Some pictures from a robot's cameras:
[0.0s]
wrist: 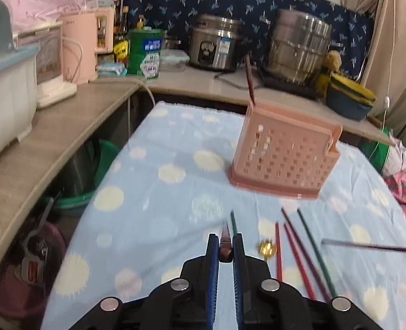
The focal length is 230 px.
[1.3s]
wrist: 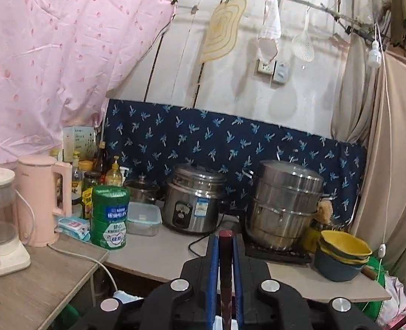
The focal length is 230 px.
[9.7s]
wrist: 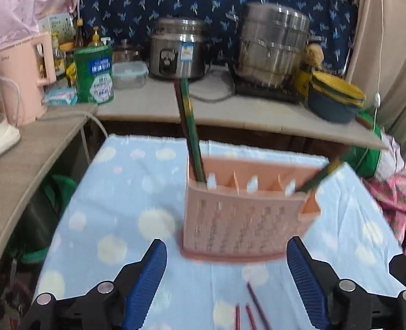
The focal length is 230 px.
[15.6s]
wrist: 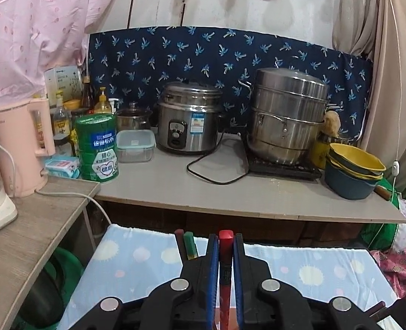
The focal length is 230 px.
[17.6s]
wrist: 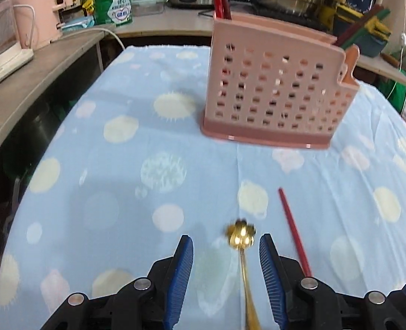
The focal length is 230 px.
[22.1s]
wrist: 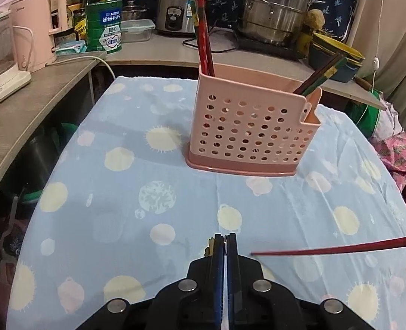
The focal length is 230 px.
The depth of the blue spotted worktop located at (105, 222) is 266 mm.
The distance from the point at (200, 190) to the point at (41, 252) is 236 mm.
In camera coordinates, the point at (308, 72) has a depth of 759 mm.
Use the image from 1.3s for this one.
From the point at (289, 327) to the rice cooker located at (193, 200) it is 839 mm.
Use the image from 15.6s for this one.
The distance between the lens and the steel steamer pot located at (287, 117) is 695 mm.
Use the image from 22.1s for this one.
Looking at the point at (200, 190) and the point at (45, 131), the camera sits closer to the point at (200, 190).
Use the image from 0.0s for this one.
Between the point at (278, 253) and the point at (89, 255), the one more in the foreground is the point at (89, 255).
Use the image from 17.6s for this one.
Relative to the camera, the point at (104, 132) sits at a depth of 284 mm.
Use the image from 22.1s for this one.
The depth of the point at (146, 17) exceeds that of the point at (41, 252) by 708 mm.
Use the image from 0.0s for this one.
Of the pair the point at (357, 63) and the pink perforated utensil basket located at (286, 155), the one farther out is the point at (357, 63).
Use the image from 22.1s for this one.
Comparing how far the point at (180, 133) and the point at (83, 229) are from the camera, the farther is the point at (180, 133).
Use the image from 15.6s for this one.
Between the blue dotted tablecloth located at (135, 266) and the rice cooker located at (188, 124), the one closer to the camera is the blue dotted tablecloth.
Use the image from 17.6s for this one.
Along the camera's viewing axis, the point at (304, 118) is 256 mm out.
